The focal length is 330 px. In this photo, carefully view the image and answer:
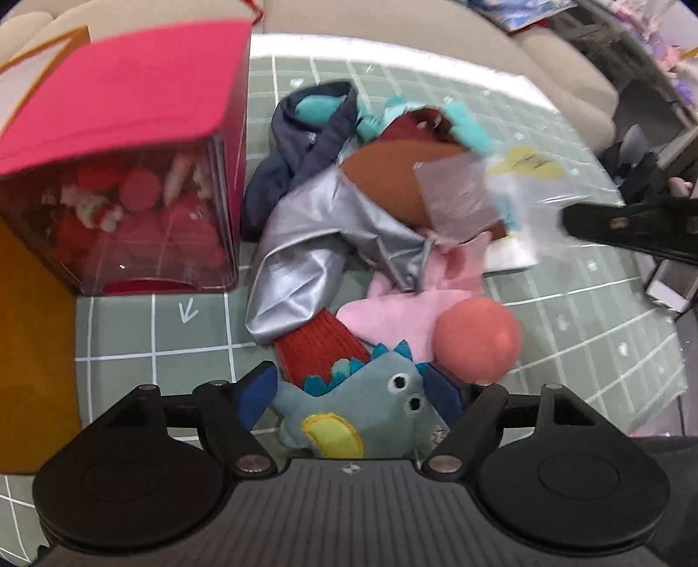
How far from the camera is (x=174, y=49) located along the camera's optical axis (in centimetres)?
10.4

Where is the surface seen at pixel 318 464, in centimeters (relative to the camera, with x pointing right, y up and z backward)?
(-0.7, -3.6, -6.0)

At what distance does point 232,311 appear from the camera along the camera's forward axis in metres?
0.183

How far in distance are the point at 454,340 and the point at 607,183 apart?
1.524 feet

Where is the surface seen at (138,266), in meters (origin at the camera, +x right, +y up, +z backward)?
(-0.115, 0.013, -0.149)

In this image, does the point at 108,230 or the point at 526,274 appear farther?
the point at 526,274

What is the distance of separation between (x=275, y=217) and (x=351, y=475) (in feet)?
0.440

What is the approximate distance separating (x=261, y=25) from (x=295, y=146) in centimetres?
38.6

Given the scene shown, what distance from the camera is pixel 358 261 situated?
215 mm

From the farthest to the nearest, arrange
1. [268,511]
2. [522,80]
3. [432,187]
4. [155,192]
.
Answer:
[522,80] > [432,187] > [155,192] > [268,511]

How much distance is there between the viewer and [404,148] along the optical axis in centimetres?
21.4

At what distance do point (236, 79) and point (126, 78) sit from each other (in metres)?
0.050

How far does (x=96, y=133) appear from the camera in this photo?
0.252ft

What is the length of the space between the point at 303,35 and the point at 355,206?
37.2cm

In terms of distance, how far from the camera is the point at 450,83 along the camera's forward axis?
374 mm

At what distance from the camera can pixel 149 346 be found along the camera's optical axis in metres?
0.162

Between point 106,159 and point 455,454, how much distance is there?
0.439ft

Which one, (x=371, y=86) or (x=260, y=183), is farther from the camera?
(x=371, y=86)

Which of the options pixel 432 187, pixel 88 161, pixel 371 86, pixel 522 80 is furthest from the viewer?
pixel 522 80

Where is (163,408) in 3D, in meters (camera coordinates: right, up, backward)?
(-0.055, -0.034, -0.080)

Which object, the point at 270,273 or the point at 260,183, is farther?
the point at 260,183

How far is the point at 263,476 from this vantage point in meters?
0.057

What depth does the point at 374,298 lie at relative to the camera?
0.640 ft
